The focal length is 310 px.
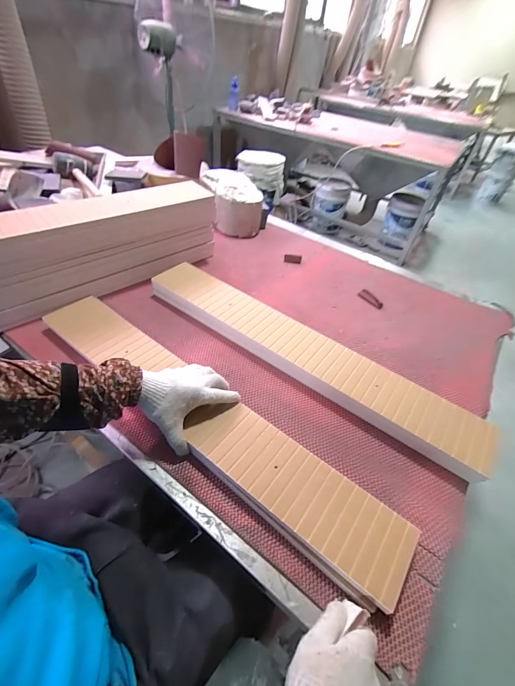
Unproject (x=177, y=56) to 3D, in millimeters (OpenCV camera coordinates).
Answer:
(-442, -1578, 1788)

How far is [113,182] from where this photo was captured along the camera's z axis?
3.313ft

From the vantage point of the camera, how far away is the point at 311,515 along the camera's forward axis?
0.42 m

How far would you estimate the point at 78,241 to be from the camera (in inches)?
25.59

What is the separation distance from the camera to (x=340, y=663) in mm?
288

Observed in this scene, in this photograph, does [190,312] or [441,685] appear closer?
[190,312]

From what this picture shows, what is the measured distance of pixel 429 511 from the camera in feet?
1.55

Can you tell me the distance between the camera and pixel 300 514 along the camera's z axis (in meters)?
0.42

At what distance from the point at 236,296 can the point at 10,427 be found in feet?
1.62

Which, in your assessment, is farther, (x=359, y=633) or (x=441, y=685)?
(x=441, y=685)

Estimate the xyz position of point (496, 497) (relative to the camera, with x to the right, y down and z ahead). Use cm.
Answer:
(97.7, 63.5, 128.5)

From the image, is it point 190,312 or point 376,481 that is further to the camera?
point 190,312

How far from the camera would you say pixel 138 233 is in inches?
28.82

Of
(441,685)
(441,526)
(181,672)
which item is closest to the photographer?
(181,672)

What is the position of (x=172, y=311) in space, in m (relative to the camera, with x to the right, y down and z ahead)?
(-0.204, -0.073, 0.750)

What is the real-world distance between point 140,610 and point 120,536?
0.10 metres

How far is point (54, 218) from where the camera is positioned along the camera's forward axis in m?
0.62

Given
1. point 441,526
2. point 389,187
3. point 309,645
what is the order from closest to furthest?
point 309,645 < point 441,526 < point 389,187

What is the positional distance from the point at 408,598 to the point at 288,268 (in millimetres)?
777

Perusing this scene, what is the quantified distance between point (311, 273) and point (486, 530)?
1184mm

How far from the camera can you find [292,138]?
2.39 metres

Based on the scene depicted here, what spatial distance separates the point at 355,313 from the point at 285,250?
344 millimetres

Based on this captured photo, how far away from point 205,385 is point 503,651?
1.22m
